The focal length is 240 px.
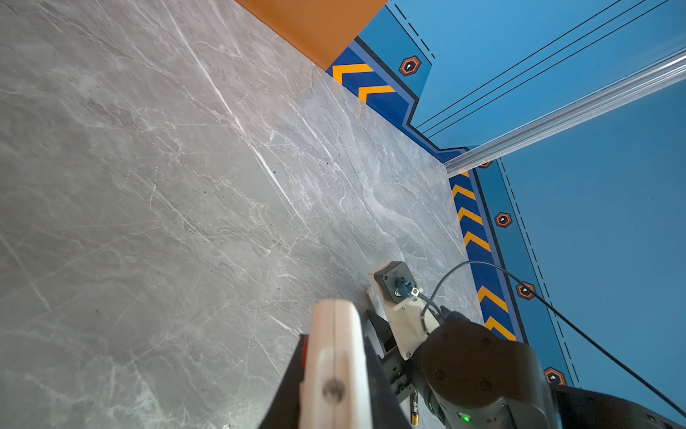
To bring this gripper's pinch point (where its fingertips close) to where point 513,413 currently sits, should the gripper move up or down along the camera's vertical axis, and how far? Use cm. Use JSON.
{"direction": "down", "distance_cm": 6.4}

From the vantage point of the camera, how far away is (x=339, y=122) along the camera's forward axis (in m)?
0.466

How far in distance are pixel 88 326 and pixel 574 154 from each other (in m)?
0.983

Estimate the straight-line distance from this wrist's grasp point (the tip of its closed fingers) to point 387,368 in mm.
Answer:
207

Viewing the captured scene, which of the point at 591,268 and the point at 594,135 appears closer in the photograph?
the point at 591,268

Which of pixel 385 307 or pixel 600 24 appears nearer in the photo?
pixel 385 307

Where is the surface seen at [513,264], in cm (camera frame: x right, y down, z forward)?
(52.4, 14.8, 70.3)

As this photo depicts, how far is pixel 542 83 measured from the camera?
1.926ft

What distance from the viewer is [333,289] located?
334 millimetres

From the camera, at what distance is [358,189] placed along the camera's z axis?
444 millimetres

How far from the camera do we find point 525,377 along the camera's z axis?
0.490 ft

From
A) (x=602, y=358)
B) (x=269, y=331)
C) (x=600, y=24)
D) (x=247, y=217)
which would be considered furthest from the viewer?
(x=602, y=358)

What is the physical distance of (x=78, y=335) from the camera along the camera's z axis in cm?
16.7

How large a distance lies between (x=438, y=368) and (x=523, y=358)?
0.180 feet

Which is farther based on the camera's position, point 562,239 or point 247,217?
point 562,239

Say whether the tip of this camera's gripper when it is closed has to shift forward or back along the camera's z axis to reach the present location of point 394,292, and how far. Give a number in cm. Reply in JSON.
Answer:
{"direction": "forward", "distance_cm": 16.2}

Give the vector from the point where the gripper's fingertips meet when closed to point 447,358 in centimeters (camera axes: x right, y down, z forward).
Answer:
(8.5, 5.2, 8.5)

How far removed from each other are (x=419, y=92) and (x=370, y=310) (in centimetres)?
49.4

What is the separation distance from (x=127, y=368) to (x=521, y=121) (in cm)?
94.8

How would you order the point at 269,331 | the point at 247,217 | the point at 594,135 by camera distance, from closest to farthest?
1. the point at 269,331
2. the point at 247,217
3. the point at 594,135

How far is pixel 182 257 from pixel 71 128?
130 mm

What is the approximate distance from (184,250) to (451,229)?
68.3cm

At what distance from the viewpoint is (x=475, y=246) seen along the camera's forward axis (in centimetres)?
78.6

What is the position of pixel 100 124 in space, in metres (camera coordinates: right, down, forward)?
(-0.204, -0.070, 0.210)

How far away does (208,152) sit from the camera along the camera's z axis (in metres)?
0.268

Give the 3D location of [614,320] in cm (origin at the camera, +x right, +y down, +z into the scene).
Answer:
(64.0, 23.5, 54.9)

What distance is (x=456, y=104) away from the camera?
63.3 cm
